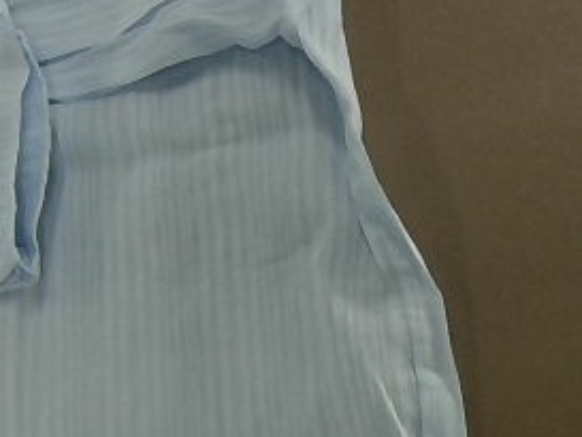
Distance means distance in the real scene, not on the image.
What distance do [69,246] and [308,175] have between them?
84mm

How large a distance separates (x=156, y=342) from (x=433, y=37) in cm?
13.6

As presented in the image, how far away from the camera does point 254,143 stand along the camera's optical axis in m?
0.338

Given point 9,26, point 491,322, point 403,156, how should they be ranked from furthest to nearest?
point 9,26
point 403,156
point 491,322

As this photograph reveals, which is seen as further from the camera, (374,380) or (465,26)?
(465,26)

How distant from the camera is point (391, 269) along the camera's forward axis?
306 mm

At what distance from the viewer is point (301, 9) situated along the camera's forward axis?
0.336 meters

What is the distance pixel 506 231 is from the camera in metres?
0.302

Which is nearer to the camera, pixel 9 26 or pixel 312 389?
pixel 312 389

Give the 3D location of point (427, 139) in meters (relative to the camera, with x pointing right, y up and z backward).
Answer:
(0.044, 0.026, -0.322)

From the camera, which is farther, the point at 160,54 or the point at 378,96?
the point at 160,54

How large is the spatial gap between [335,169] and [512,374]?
90 mm

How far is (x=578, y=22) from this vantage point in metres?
0.321

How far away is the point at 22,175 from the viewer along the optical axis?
0.354 meters

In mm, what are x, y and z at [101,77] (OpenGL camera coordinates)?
(-65, 49, -364)

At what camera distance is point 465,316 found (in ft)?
0.972

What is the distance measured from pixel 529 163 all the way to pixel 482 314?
0.052 meters

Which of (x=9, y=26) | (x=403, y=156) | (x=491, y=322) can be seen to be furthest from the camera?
(x=9, y=26)

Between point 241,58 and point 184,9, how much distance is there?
1.15 inches

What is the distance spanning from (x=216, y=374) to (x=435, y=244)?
3.15 inches

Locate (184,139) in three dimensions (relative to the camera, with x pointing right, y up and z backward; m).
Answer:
(-0.035, 0.026, -0.346)

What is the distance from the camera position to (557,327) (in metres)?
0.287

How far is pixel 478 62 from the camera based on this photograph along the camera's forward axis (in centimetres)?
32.6
